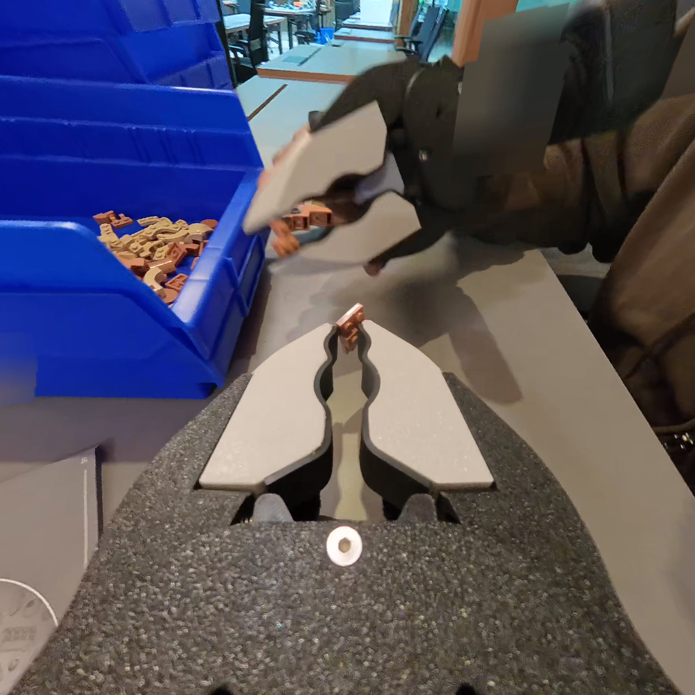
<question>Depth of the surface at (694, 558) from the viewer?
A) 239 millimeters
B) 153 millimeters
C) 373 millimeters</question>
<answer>B) 153 millimeters</answer>
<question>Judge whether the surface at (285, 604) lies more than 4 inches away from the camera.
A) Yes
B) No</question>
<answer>B) No</answer>
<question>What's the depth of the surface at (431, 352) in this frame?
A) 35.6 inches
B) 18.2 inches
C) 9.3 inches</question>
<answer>C) 9.3 inches</answer>
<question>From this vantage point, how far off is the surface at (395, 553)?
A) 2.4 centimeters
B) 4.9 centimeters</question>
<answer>B) 4.9 centimeters</answer>
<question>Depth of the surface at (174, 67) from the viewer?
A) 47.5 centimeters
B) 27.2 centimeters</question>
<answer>B) 27.2 centimeters</answer>
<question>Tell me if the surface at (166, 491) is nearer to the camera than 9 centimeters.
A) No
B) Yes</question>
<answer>B) Yes</answer>
